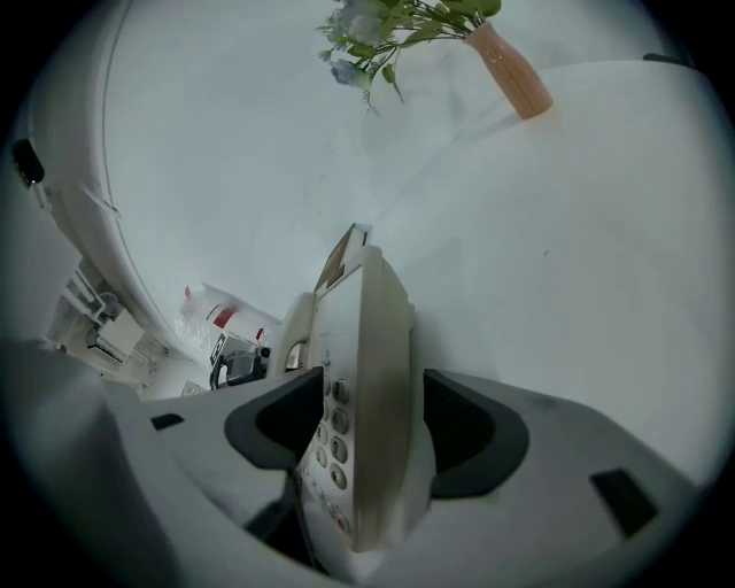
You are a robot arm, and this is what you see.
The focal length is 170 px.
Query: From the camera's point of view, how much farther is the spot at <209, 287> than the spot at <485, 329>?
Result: In this image, the spot at <209, 287> is behind the spot at <485, 329> by roughly 24.7 inches.
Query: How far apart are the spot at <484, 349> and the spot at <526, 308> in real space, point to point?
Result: The 3D distance between the spot at <484, 349> and the spot at <526, 308> comes to 1.5 inches.
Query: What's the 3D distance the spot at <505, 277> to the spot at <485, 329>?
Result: The spot at <505, 277> and the spot at <485, 329> sit about 1.6 inches from each other.
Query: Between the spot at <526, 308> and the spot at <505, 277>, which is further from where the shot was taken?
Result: Looking at the spot at <505, 277> and the spot at <526, 308>, the one further back is the spot at <505, 277>.
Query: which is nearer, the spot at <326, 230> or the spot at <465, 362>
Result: Out of the spot at <326, 230> and the spot at <465, 362>, closest to the camera is the spot at <465, 362>.
